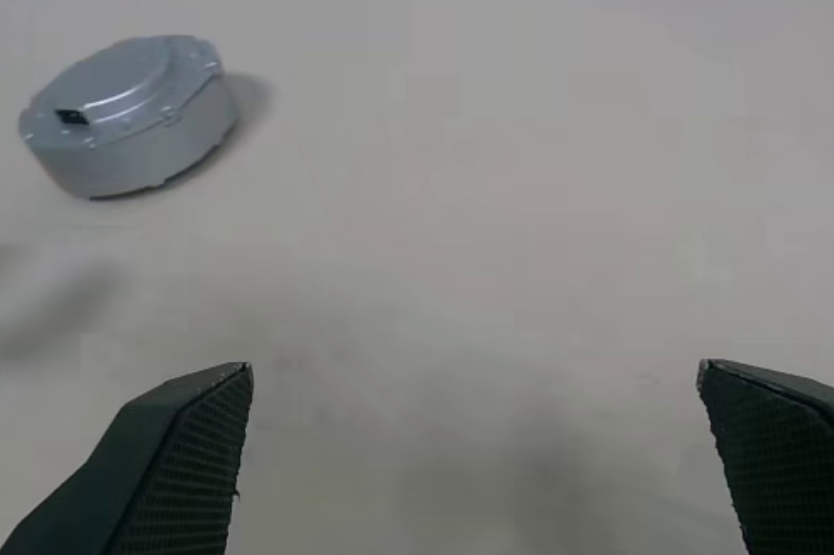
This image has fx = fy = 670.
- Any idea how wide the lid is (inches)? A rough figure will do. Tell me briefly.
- Roughly 4 inches.
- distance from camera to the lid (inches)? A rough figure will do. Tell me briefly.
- The depth is 11 inches.
